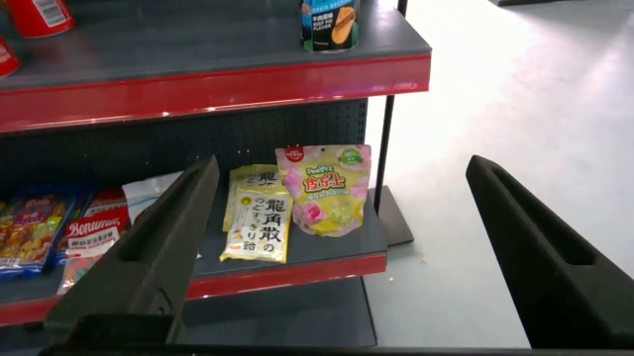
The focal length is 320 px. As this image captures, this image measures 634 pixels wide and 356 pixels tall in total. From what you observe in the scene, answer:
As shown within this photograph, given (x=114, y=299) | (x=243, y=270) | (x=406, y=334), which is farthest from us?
(x=406, y=334)

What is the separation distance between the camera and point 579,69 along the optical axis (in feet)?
7.371

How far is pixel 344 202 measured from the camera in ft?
2.111

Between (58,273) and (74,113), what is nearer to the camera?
(74,113)

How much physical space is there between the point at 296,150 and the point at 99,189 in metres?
0.551

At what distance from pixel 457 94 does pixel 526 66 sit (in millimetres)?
670

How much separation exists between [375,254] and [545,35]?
2.897 meters

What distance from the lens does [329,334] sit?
3.146 feet

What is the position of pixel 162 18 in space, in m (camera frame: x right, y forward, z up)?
(-0.226, 0.471, 0.237)

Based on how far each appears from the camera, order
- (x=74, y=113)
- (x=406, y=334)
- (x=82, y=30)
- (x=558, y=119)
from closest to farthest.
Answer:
(x=74, y=113) < (x=82, y=30) < (x=406, y=334) < (x=558, y=119)

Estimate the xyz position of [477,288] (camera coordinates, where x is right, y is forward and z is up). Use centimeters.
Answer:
(59.0, 121.3, -39.9)

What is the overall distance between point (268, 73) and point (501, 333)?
3.923 ft

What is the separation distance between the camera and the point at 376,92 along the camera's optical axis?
362 millimetres

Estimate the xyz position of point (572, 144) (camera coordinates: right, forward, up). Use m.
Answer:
(1.376, 1.776, 0.196)

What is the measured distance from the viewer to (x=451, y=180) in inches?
62.50

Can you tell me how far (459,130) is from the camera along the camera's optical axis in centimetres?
183.6

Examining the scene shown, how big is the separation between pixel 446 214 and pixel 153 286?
4.915 ft

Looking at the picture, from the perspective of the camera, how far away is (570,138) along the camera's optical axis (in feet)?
5.923

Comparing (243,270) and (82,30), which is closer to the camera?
(82,30)

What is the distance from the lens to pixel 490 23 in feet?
9.043

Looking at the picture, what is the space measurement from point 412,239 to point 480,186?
1.271 meters

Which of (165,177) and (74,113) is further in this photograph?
(165,177)

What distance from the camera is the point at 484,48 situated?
8.014ft
